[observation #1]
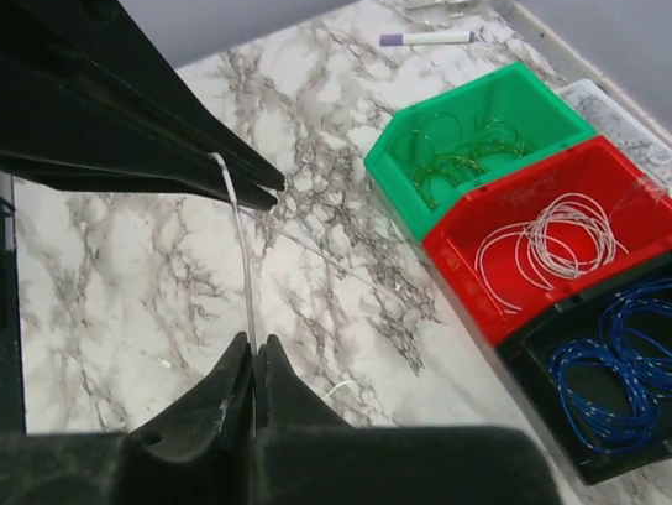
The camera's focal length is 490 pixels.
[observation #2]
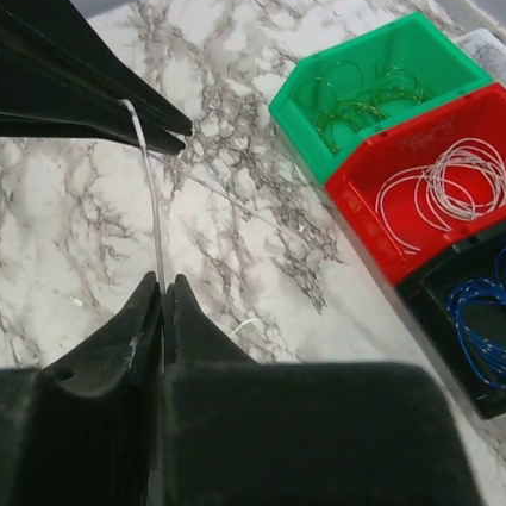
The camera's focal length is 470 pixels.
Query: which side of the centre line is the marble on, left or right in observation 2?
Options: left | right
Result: left
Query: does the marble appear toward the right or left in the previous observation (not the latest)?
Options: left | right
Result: left
